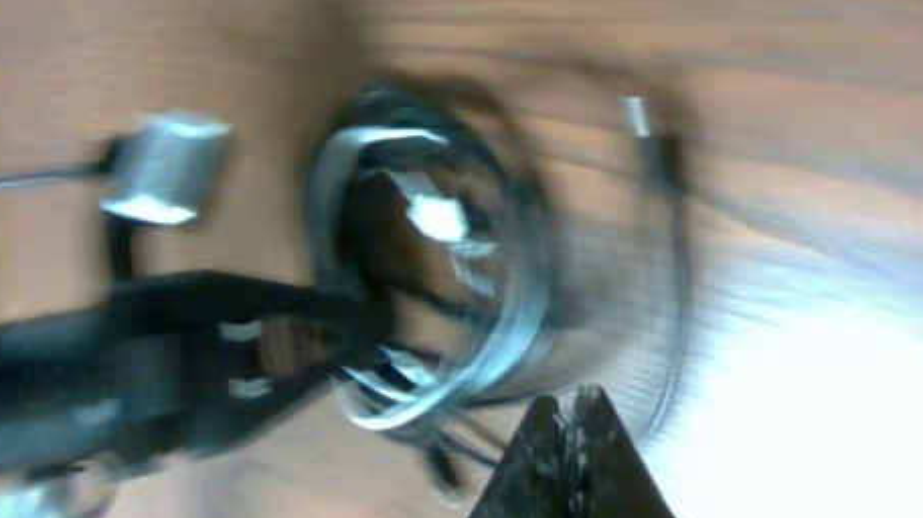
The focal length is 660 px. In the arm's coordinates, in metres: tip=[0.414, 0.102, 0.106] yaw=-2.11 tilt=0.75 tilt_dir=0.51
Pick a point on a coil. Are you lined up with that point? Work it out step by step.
Coil: at (432, 262)
Going straight down, the gripper lands at: (806, 309)
Gap right in the picture ≈ -0.155 m
Gap up in the picture ≈ -0.003 m
Picture right, in the arm's axes = (cos(yaw), sin(yaw)) = (cos(-2.11), sin(-2.11)) = (-0.513, -0.858)
Picture up, in the arm's axes = (-sin(yaw), cos(yaw)) = (0.858, -0.513)
Move = gap right × picture right + gap up × picture up = -0.155 × (-0.513, -0.858) + (-0.003) × (0.858, -0.513) = (0.077, 0.135) m
Target = tip + move = (0.414, 0.102) + (0.077, 0.135) = (0.491, 0.237) m
Length of the move = √(0.077² + 0.135²) = 0.155 m
Lined up (within 0.02 m)? 0.155 ≥ 0.02, so no
